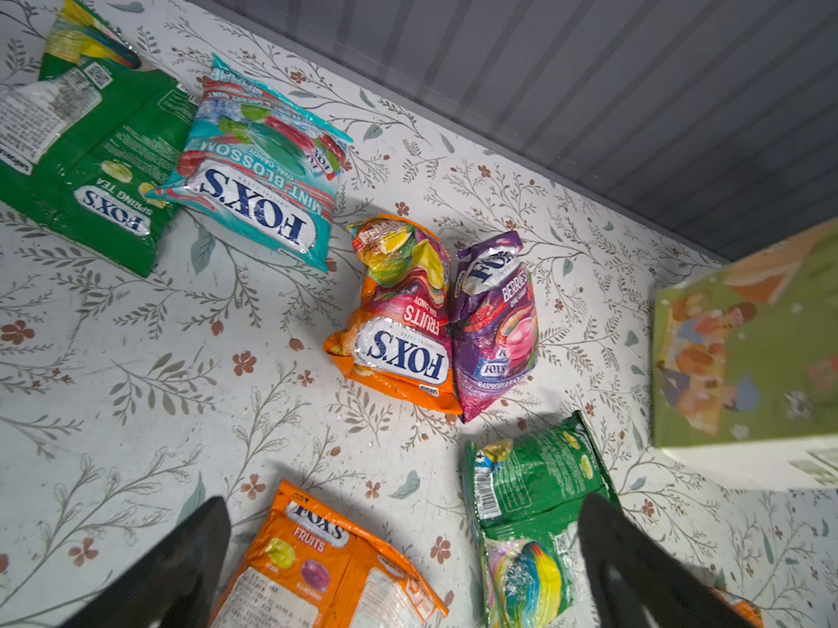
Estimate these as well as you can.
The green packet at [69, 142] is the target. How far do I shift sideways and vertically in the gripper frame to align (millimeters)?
left by 209 millimeters and up by 79 millimeters
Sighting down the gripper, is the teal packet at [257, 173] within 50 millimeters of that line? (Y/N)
N
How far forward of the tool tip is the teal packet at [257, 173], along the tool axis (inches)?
roughly 8.7 inches
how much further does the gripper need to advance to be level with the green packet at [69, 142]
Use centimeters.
roughly 18.6 centimeters
